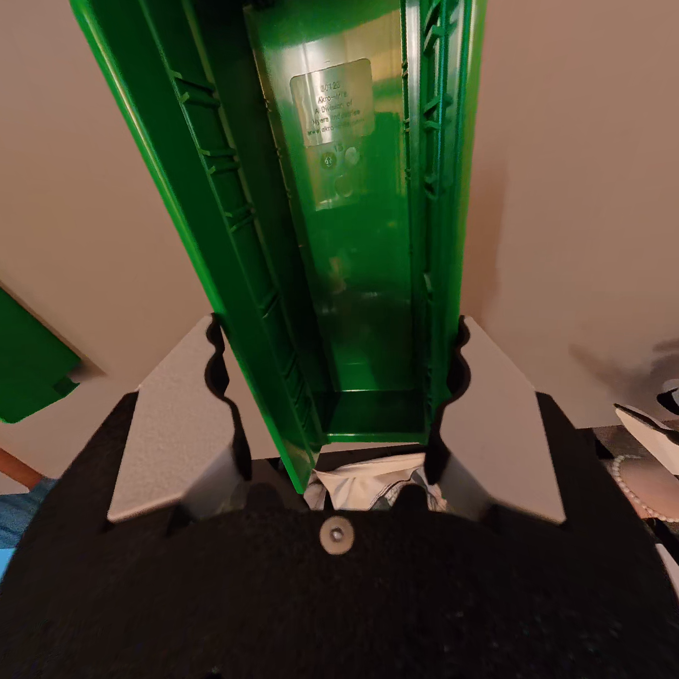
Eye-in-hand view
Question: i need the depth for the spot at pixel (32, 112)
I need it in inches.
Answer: 8.6

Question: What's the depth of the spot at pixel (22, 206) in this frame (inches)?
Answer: 10.3

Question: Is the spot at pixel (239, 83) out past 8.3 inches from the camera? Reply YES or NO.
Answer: NO

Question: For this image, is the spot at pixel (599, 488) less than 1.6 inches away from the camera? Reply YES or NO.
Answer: NO

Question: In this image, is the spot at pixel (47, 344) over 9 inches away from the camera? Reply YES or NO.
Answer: YES

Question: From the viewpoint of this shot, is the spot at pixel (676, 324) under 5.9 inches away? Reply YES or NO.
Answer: NO

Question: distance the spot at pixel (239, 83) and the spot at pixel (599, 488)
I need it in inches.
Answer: 7.8

